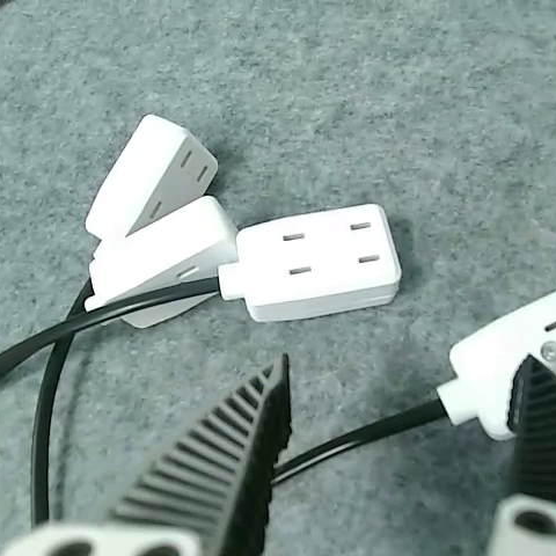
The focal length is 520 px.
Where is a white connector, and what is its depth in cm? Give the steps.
Position in the image: (163, 170)
Edge pixels: (122, 238), (188, 132)
Size in pixels = √((188 - 122)² + (238 - 132)²) = 125 px
Physical size ≈ 4.6 cm
Distance from the camera = focal length × physical size / size in pixels = 520 × 4.6 / 125 = 19.1 cm
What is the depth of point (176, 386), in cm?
18.7
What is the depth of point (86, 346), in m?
0.202
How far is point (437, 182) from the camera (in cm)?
19.7
